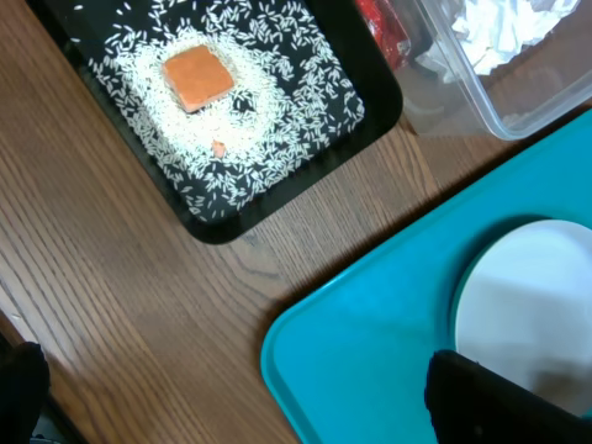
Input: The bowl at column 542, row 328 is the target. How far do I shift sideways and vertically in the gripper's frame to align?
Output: right: 0.289 m and down: 0.184 m
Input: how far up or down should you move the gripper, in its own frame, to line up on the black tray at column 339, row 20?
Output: up: 0.078 m
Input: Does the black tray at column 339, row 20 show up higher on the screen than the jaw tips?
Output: yep
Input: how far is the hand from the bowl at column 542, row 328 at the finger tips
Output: around 0.410 m
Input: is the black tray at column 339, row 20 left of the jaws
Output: nope
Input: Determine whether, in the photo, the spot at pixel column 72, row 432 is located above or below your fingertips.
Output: below
